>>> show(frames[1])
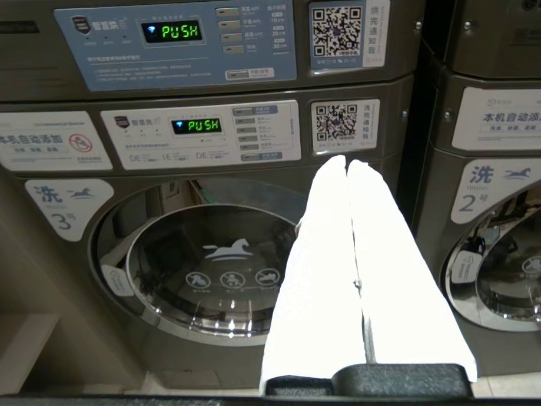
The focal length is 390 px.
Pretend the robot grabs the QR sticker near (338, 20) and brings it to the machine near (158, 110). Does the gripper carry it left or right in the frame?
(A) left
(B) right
A
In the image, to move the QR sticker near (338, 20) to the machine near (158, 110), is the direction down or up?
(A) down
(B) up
A
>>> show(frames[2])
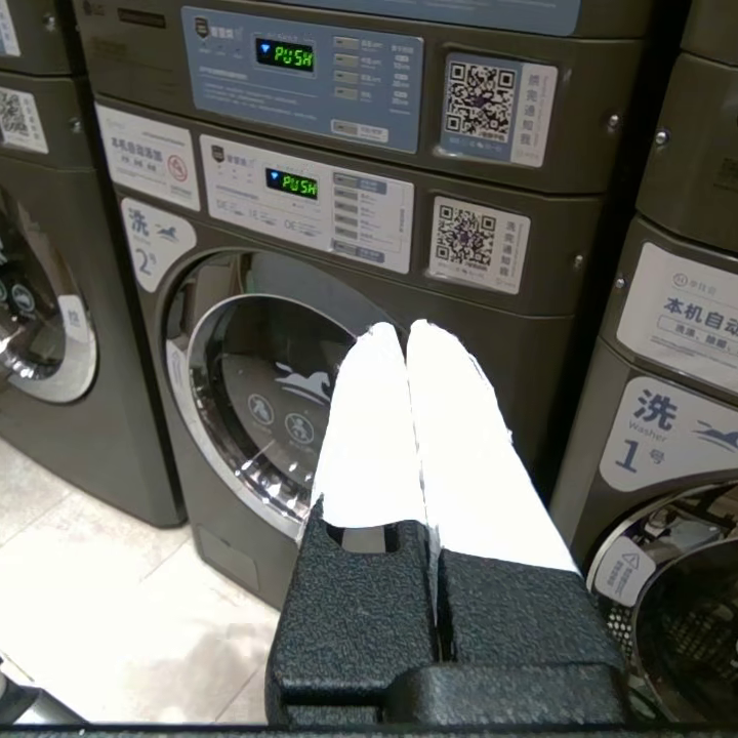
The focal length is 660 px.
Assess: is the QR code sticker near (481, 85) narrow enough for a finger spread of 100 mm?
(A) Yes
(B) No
A
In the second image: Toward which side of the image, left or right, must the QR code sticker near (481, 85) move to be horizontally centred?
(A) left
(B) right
A
